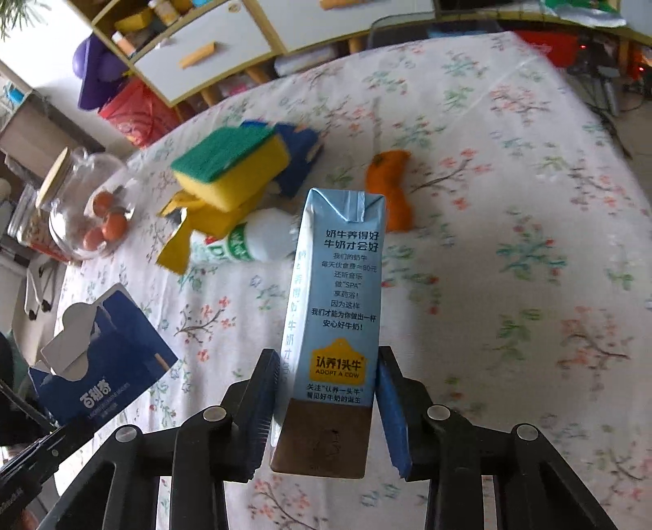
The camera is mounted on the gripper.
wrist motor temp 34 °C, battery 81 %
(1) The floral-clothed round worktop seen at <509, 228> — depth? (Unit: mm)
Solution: around 162 mm
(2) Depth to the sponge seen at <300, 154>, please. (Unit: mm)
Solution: around 212 mm
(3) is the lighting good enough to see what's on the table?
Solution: yes, bright enough
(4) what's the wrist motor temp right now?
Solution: The wrist motor is at 34 °C.
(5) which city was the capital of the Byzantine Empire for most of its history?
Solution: It was Constantinople, now Istanbul.
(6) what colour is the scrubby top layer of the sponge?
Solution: dark green
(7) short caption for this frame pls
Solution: gripper at a carton on a cluttered table
